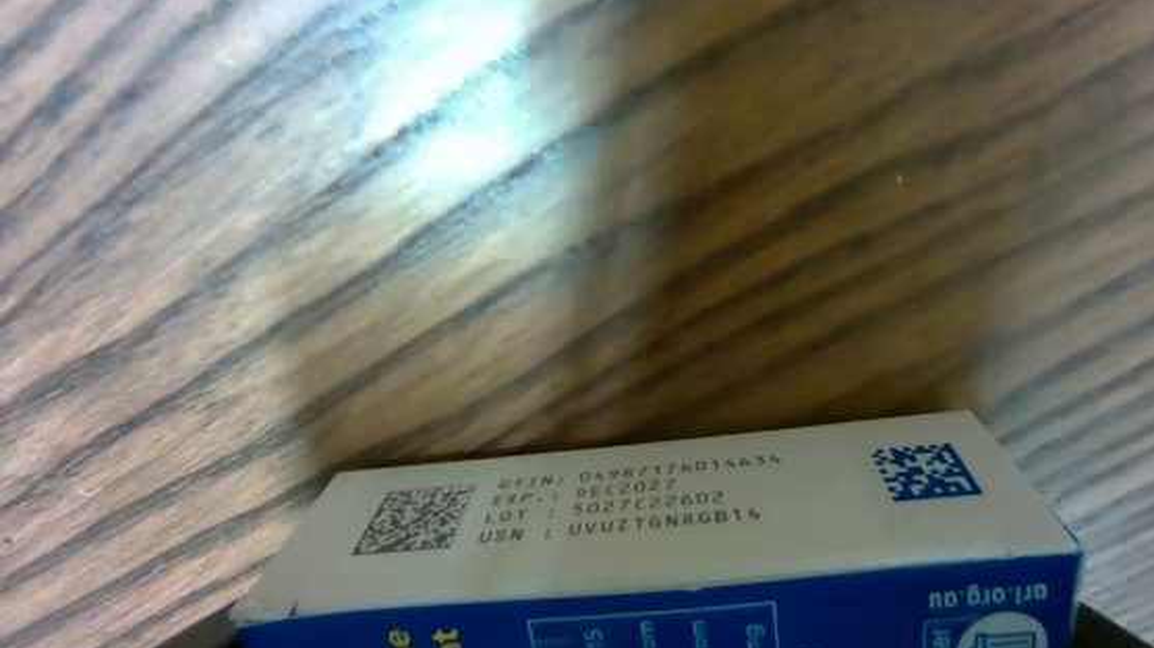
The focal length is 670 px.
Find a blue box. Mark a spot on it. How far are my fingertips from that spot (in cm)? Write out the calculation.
Where the fingertips would meet: at (655, 577), depth: about 9.5 cm
Blue box: at (664, 562), depth: about 6.4 cm
Ahead = object depth - fingertip depth = 6.4 - 9.5 = -3.1 cm
Right of the fingertips: about 0.1 cm
Down from the fingertips: about -1.3 cm
Straight-line distance = sqrt(ahead^2 + right^2 + down^2) = sqrt((-3.1)^2 + 0.1^2 + (-1.3)^2) = 3.4 cm
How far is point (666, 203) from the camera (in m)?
0.076
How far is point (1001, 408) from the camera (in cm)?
8.6
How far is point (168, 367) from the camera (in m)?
0.084
